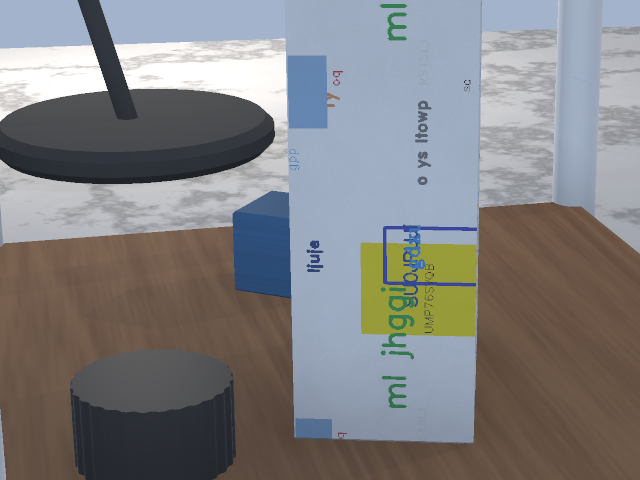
<question>What's the z-distance of the cap near 153,416 from the camera? Roughly is fine.</question>
<answer>approximately 49 cm</answer>
<question>Work out how far the surface at 299,81 is from the cap near 153,416. Roughly is fine.</question>
<answer>approximately 11 cm</answer>
<question>Which is the more faraway one, the surface at 239,372 or the surface at 235,179?</question>
<answer>the surface at 235,179</answer>
<question>Tell me the distance from the camera to the surface at 298,352. Roughly is fine.</question>
<answer>approximately 52 cm</answer>
